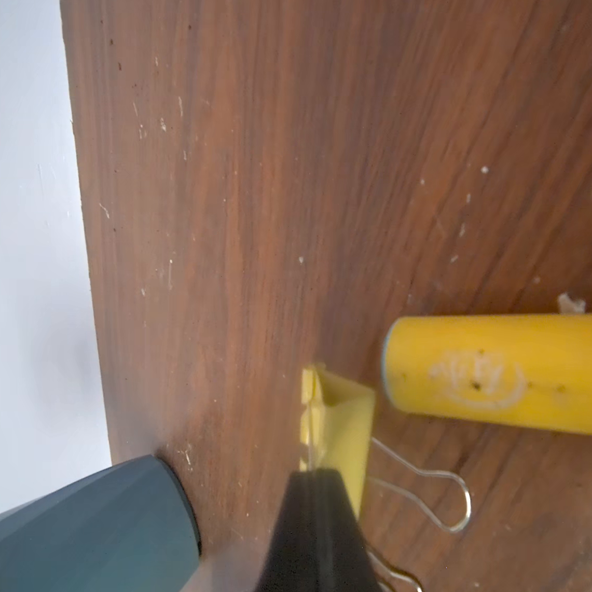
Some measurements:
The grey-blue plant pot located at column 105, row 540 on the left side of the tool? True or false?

true

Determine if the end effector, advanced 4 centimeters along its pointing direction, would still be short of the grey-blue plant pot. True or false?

true

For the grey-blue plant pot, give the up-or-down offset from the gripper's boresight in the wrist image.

Roughly 16.8 centimeters down.

